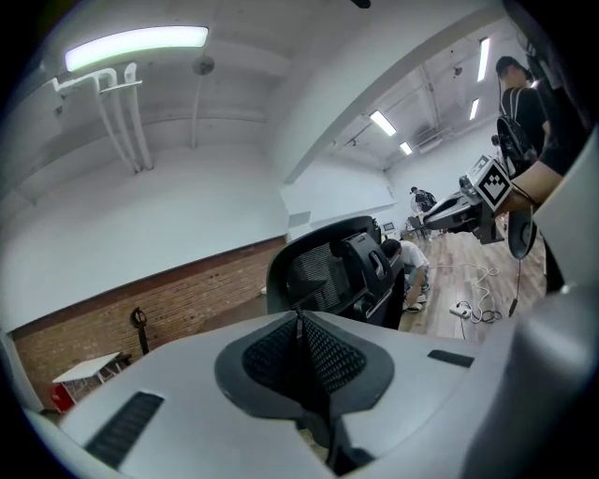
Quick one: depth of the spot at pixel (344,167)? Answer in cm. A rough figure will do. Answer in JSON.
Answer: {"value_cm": 372}
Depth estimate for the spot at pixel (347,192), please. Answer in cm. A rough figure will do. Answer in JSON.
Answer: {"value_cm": 341}
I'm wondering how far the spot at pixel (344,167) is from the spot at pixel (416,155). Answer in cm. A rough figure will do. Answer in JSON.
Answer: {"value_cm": 375}
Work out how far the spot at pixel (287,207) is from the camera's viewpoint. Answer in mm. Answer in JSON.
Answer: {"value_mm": 1969}
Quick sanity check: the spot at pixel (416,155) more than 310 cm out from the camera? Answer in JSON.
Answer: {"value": true}
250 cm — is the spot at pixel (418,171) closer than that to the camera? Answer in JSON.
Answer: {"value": false}
